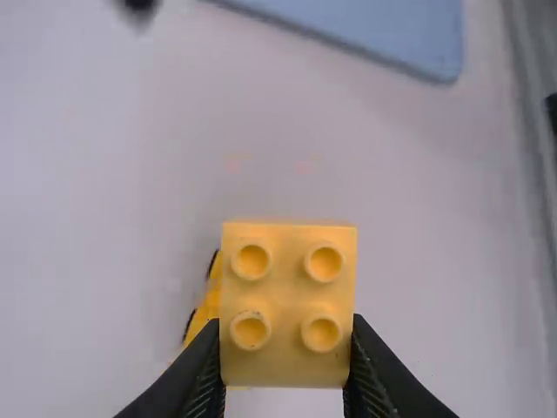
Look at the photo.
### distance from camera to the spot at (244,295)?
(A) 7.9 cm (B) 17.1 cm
A

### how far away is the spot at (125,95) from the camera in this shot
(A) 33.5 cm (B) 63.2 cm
A

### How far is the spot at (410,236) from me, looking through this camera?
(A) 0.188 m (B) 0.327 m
B

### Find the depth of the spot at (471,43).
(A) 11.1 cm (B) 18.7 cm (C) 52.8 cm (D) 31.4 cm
C

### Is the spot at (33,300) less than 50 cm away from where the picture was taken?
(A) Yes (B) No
A

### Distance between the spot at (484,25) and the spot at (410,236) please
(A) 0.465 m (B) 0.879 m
A

